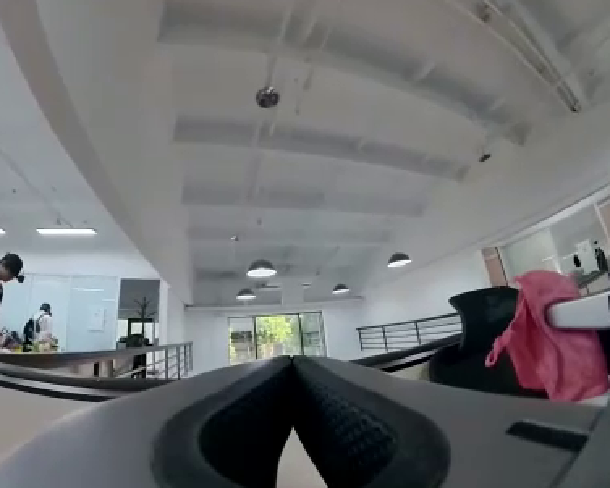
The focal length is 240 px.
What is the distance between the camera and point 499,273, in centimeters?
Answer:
Roughly 446.6 cm
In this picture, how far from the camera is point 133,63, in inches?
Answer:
Roughly 51.2 in
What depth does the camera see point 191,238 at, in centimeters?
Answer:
Roughly 502.9 cm
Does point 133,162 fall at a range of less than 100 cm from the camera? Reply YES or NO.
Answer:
NO
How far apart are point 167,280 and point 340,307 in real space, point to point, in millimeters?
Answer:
Roughly 4496 mm
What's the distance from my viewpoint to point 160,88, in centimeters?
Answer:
Roughly 205.5 cm
